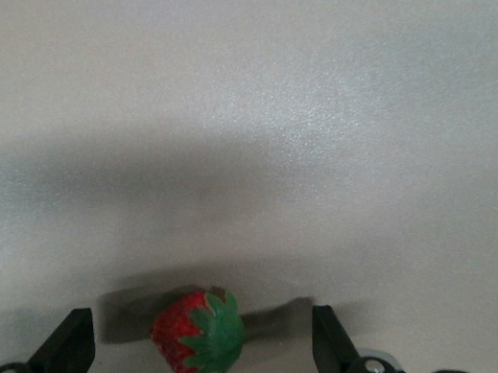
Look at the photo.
> Are my finger tips less than 60 mm off from the strawberry? (yes/no)
yes
